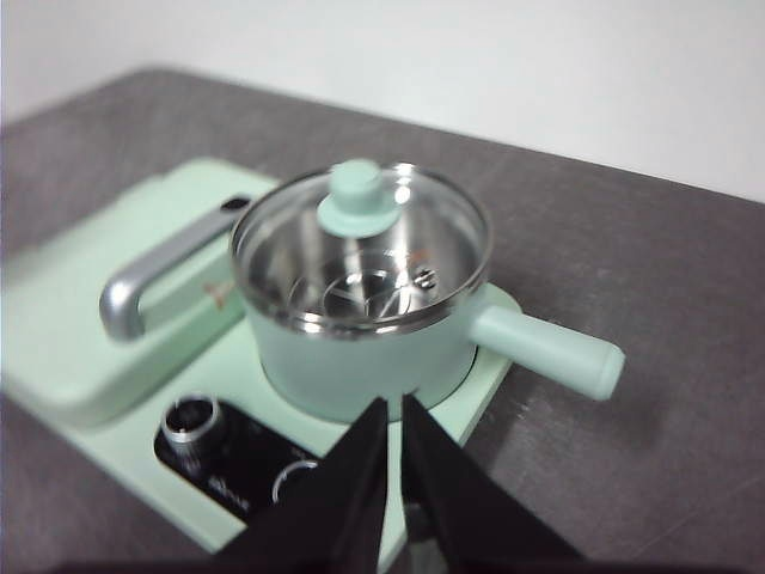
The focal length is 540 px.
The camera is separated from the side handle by twelve inches.
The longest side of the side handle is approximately three inches.
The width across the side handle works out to one inch.
